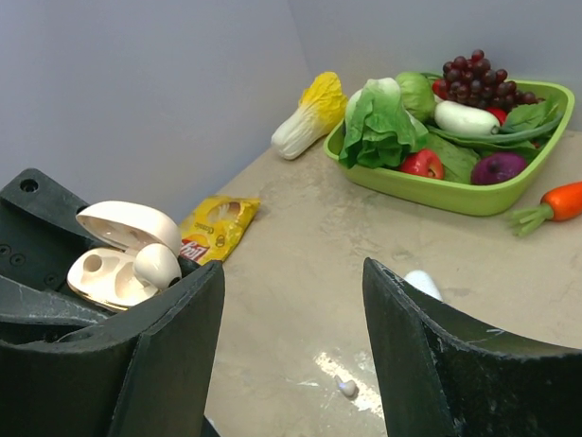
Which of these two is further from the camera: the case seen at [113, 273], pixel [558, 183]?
pixel [558, 183]
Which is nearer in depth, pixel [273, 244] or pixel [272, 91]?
pixel [273, 244]
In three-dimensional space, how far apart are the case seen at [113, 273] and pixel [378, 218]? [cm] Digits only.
51.7
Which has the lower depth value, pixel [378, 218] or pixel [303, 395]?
pixel [303, 395]
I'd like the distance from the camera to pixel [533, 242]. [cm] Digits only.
48.8
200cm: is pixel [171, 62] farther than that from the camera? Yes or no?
no
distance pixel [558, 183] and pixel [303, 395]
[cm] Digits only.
47.6
